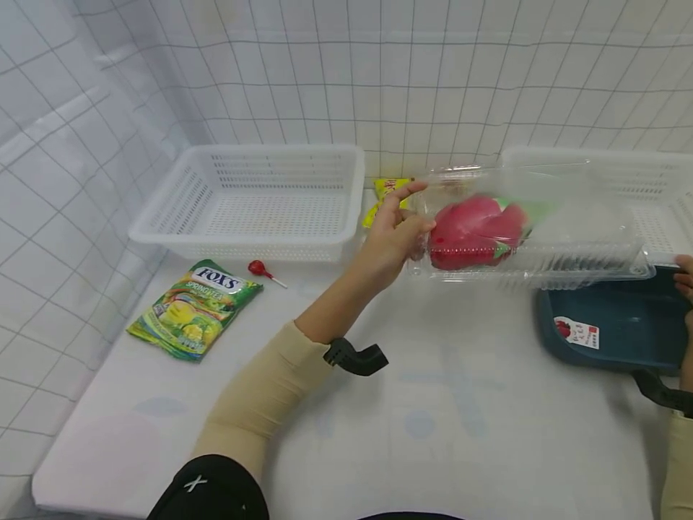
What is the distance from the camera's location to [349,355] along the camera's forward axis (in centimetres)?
36.0

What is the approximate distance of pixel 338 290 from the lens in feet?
1.164

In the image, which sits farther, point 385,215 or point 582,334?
point 582,334

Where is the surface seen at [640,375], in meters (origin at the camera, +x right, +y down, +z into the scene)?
(0.320, 0.140, 0.353)

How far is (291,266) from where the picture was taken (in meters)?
0.600

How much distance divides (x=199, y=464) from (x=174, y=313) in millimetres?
282

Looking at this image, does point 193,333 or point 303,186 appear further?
point 303,186

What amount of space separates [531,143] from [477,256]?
37.8 cm

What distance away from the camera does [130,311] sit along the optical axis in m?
0.560

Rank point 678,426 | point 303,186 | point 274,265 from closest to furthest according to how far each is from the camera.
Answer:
point 678,426 → point 274,265 → point 303,186

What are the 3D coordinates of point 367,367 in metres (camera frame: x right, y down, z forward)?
(0.022, 0.125, 0.359)

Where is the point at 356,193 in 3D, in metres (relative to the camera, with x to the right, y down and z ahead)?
(0.017, -0.118, 0.555)

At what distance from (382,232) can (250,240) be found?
1.121 ft

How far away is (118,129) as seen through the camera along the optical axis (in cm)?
47.1

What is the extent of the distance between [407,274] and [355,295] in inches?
8.91

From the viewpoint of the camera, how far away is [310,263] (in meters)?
0.604

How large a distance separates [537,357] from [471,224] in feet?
0.810

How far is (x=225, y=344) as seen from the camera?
0.512m

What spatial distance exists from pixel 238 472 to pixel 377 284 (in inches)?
8.48

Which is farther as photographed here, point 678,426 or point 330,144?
point 330,144

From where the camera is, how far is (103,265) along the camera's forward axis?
48.5 cm

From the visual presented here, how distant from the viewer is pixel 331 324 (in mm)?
361

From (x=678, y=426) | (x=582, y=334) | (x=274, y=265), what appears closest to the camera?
(x=678, y=426)
